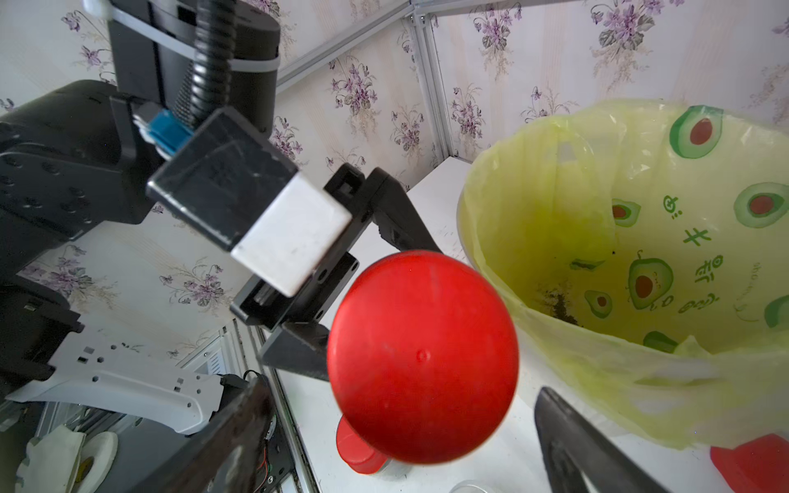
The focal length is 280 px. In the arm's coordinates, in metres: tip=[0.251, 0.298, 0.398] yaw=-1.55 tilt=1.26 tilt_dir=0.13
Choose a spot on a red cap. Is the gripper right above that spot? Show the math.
Red cap: at (423, 341)
Where the gripper would land: (399, 402)
Offset right in the picture ≈ 0.013 m
Offset up in the picture ≈ 0.013 m
Picture right, in the arm's axes = (cos(yaw), sin(yaw)) = (cos(-1.55), sin(-1.55)) = (0.021, -1.000)
Picture up, in the arm's axes = (-sin(yaw), cos(yaw)) = (1.000, 0.021)
Move = offset right × picture right + offset up × picture up = 0.013 × (0.021, -1.000) + 0.013 × (1.000, 0.021) = (0.013, -0.013) m
Goal = tip + move = (0.251, 0.298) + (0.013, -0.013) = (0.264, 0.285) m
Distance to move = √(0.013² + (-0.013)²) = 0.018 m
Lined up (within 0.02 m)? 0.018 < 0.02, so yes
